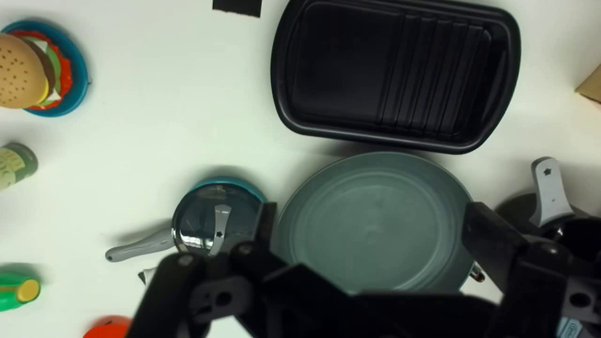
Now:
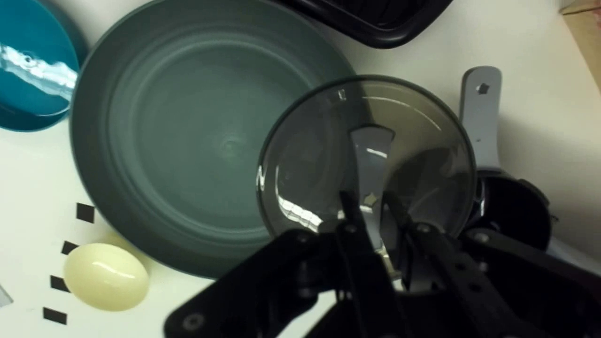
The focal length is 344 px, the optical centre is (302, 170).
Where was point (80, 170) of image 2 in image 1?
hidden
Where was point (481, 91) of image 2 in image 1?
[546, 172]
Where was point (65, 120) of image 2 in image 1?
hidden
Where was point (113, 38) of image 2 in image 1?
[295, 198]
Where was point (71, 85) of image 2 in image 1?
hidden
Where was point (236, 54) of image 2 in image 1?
[365, 179]
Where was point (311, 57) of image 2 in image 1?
[418, 169]
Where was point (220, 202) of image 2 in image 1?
[369, 273]
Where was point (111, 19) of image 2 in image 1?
[281, 181]
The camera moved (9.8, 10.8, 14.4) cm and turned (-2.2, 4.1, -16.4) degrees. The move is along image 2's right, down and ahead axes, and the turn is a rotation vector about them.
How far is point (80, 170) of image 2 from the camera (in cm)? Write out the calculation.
Match in image 1: hidden, so can't triangulate
Estimated depth: about 29.3 cm
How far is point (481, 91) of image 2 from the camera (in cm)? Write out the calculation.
Match in image 1: (546, 172)
Lens distortion: small
With the camera's turn undone = (546, 172) rotated by (2.2, -4.1, 16.4) degrees = (502, 221)
Shift in y = 221 - 91 = 130 px
Pixels from centre = 221 - 170 = 51 px
Depth = (focal length * move down - pixels from centre * move ahead) / shift = (344 * 10.8 - 51 * 14.4) / 130 = (3715.2 - 734.4) / 130 = 2980.8 / 130 = 22.9 cm
